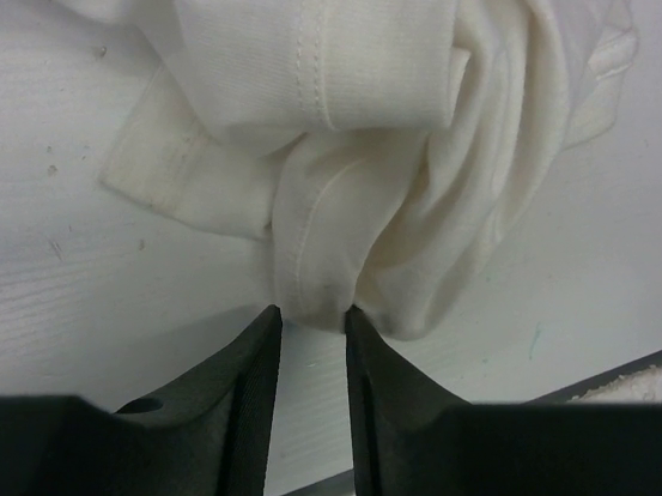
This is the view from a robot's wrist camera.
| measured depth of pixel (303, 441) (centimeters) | 17.7 |
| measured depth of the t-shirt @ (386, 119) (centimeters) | 9.0 |
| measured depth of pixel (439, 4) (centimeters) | 8.1 |
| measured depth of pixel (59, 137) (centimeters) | 13.6 |
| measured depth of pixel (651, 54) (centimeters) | 20.2 |
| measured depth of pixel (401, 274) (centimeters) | 13.0 |
